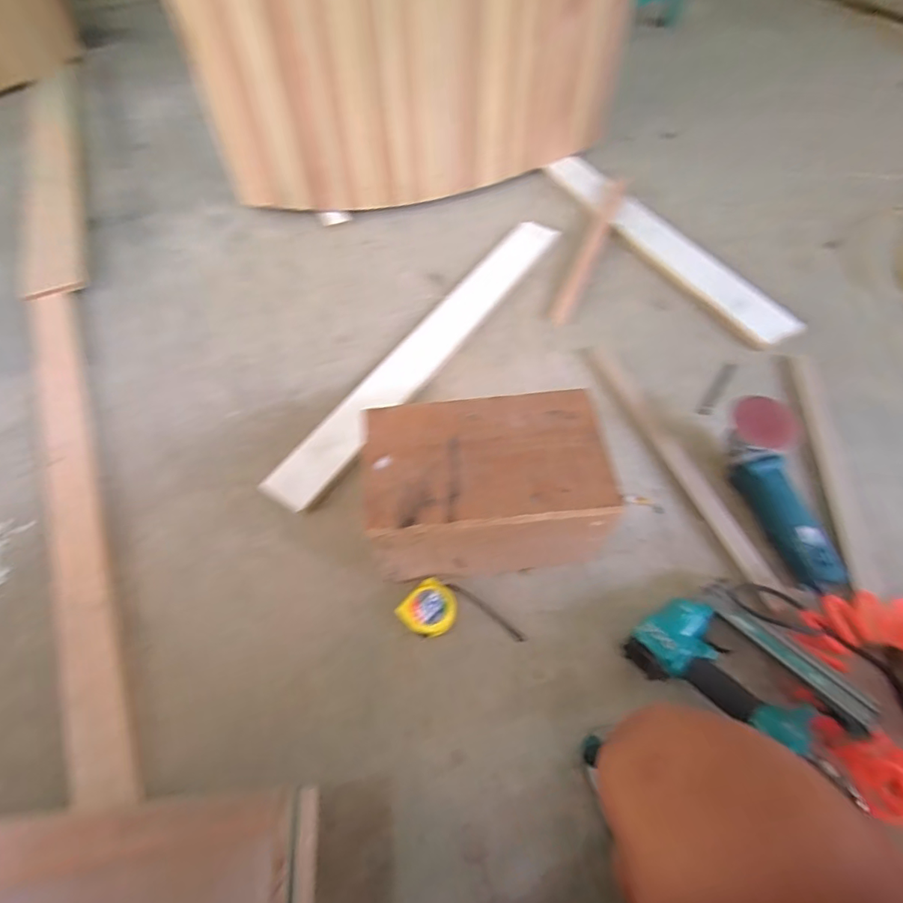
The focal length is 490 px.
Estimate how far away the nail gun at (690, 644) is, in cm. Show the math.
Edges: (671, 599), (858, 738)
Physical size ~ 27.2 cm
Size in pixels = sqrt((858 - 671)**2 + (738 - 599)**2) = 233 px
Distance = focal length * physical size / size in pixels = 490 * 27.2 / 233 = 57.2 cm
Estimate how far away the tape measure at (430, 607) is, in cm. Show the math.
Edges: (450, 588), (410, 631)
Physical size ~ 8.0 cm
Size in pixels = sqrt((450 - 410)**2 + (631 - 588)**2) = 59 px
Distance = focal length * physical size / size in pixels = 490 * 8.0 / 59 = 66.4 cm
